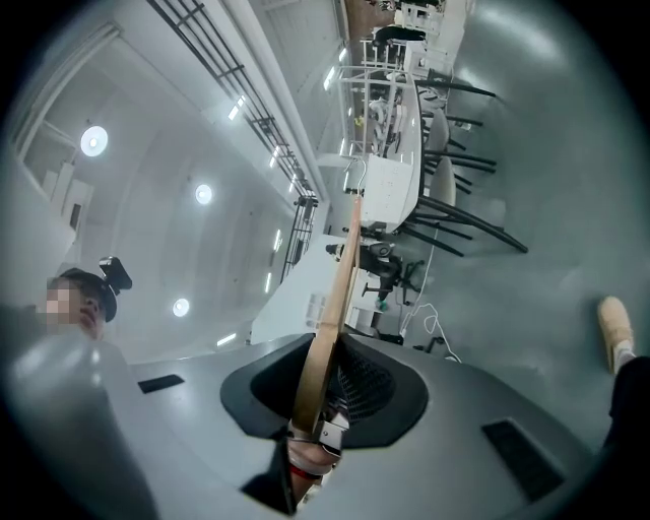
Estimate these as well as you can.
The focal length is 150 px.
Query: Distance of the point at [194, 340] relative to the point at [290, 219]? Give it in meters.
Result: 7.760 meters
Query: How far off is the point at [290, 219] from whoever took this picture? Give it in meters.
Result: 9.138 meters
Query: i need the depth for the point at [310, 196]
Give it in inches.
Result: 248.0 inches
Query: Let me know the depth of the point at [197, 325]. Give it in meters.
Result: 4.243 meters
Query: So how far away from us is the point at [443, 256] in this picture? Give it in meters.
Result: 1.391 meters
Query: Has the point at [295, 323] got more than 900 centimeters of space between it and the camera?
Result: nope
